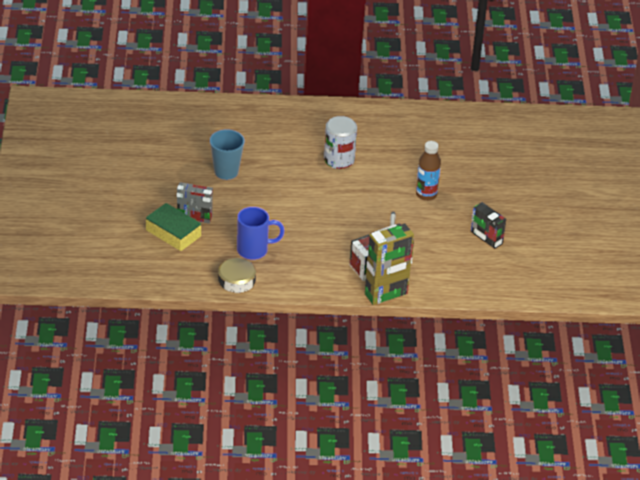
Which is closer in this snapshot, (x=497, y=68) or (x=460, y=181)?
(x=460, y=181)

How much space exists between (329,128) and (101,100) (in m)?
0.606

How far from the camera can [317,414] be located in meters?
5.613

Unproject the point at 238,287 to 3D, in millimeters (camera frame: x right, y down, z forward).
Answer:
(-182, 106, 4851)

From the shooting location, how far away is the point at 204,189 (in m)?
4.986

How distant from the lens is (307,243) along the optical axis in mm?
5000

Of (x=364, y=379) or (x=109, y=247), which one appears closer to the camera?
(x=109, y=247)

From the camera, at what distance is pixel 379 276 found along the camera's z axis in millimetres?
4803

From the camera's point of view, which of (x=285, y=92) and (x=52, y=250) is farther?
(x=285, y=92)

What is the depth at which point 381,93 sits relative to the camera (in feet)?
21.728

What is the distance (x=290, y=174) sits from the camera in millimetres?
5180

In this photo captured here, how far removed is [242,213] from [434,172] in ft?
1.567

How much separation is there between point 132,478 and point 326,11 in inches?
63.66

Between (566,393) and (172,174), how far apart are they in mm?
1273

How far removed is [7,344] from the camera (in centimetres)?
574.8

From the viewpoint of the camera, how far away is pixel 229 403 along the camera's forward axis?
562.7 centimetres

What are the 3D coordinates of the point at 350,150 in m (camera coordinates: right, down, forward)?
(0.073, -0.213, 5.169)
